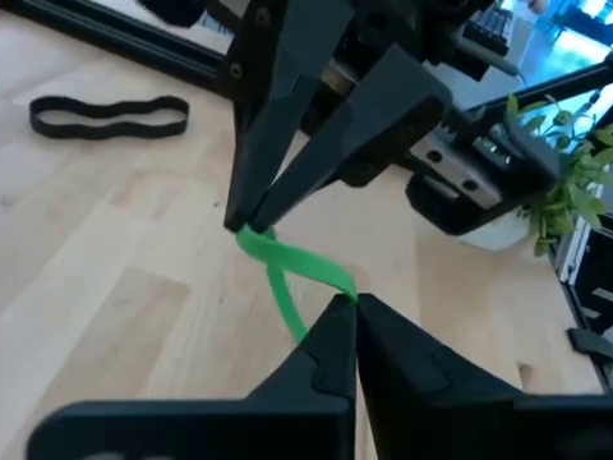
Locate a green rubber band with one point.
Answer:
(281, 267)

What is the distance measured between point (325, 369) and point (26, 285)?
0.268 metres

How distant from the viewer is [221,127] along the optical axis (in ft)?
1.507

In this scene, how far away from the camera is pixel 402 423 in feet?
0.218

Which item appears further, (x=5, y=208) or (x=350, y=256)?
(x=350, y=256)

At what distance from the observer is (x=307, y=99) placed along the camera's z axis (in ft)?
0.409

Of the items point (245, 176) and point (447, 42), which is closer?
point (245, 176)

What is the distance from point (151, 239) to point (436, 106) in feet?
0.821

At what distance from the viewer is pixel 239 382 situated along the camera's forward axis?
0.864 feet

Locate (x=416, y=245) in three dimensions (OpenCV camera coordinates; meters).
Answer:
(0.114, 0.016, 0.425)

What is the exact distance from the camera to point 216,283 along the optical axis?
1.024 feet

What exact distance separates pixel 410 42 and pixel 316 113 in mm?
44

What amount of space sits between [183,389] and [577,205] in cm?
37.2

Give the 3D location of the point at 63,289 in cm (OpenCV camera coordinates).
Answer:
(-15.8, 3.9, 26.9)

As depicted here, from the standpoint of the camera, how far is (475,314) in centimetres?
38.0

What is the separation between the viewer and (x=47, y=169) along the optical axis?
336 millimetres

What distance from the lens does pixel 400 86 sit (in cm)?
13.3

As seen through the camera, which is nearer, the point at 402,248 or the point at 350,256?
the point at 350,256
